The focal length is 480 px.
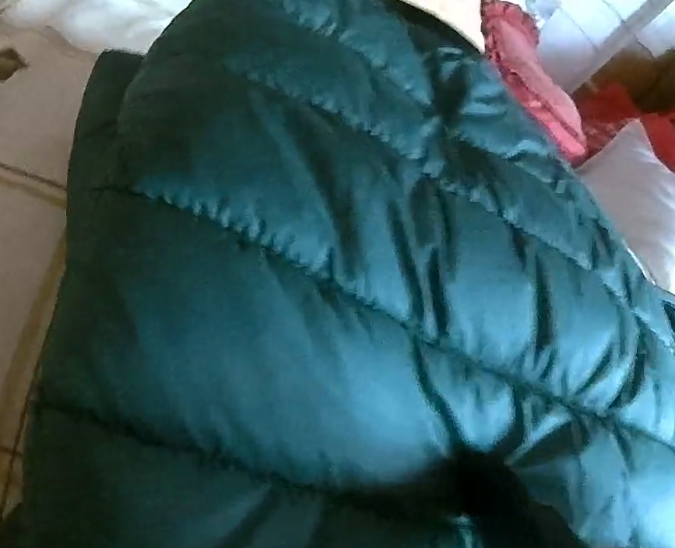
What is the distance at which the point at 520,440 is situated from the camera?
0.335ft

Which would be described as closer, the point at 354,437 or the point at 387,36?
the point at 354,437

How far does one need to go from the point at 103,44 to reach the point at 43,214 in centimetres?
12.6

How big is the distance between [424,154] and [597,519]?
10.9 cm

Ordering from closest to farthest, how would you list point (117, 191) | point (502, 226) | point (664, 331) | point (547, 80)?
1. point (117, 191)
2. point (502, 226)
3. point (664, 331)
4. point (547, 80)

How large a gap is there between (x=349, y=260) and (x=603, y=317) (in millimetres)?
87

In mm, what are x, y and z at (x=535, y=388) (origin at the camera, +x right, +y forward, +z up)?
(50, 110, -27)

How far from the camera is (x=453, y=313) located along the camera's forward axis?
100 millimetres

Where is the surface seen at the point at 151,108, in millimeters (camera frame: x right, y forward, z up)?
(-38, 93, 36)

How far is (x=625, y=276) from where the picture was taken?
150 millimetres

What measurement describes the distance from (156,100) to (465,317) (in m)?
0.081

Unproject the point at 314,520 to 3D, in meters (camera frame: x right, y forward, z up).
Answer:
(-0.003, 0.074, -0.041)

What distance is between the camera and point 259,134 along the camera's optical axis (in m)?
0.095

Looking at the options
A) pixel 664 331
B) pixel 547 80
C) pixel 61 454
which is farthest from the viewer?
pixel 547 80

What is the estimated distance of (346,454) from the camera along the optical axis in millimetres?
82

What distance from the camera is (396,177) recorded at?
10.8cm

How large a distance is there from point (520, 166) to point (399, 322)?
0.283ft

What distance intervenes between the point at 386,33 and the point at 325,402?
0.118 m

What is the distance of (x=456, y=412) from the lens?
9.6cm

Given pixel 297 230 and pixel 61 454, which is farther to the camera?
pixel 297 230

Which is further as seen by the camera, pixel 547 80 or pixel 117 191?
pixel 547 80

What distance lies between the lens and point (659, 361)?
0.467 ft

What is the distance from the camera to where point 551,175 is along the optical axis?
0.520ft
